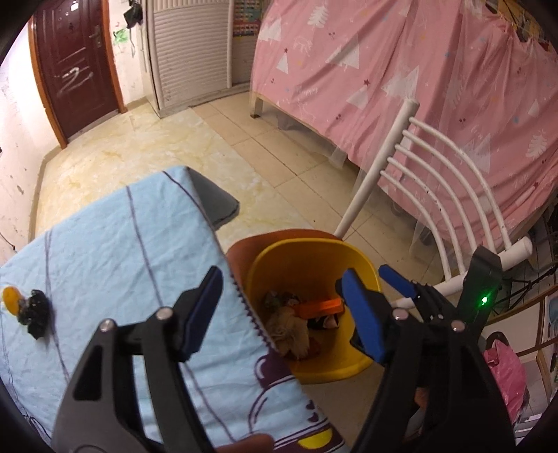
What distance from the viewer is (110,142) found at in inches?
54.82

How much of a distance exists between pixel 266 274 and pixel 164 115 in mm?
1976

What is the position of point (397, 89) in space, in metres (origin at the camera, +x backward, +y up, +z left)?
(-0.825, 0.661, -0.583)

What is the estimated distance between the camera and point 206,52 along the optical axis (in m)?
1.405

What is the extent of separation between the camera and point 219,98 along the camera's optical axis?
74.42 inches

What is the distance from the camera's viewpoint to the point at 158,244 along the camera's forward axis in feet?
0.644

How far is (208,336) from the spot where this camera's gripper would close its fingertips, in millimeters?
94

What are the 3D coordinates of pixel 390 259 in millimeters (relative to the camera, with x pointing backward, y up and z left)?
(-1106, -228, -621)

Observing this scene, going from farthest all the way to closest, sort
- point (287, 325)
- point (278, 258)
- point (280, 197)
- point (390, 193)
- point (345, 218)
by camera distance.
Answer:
point (280, 197) > point (390, 193) > point (345, 218) > point (287, 325) > point (278, 258)

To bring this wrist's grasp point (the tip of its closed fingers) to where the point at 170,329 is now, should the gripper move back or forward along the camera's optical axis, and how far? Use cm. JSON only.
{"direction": "back", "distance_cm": 6.5}

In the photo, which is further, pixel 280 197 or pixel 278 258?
pixel 280 197

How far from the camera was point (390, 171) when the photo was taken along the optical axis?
1.008m

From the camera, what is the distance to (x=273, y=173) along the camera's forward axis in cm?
135.9

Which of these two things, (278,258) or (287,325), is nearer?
(278,258)

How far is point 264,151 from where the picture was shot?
1.468 metres

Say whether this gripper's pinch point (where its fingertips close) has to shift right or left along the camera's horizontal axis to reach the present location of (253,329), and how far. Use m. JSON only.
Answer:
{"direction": "left", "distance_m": 0.025}

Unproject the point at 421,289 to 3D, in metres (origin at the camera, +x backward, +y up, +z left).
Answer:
(-0.194, -0.078, -0.155)

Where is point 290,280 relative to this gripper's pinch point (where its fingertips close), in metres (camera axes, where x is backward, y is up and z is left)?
(-0.329, -0.098, -0.019)

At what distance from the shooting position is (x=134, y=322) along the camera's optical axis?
0.489 feet

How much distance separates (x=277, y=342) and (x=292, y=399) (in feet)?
0.980

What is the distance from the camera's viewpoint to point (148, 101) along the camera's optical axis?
71.12 inches

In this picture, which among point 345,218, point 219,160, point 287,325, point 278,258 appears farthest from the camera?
point 219,160

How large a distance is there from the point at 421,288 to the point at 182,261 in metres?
0.258

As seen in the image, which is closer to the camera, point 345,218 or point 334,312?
point 334,312

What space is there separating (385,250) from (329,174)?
0.627m

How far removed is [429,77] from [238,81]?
1.911 m

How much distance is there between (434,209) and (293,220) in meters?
0.760
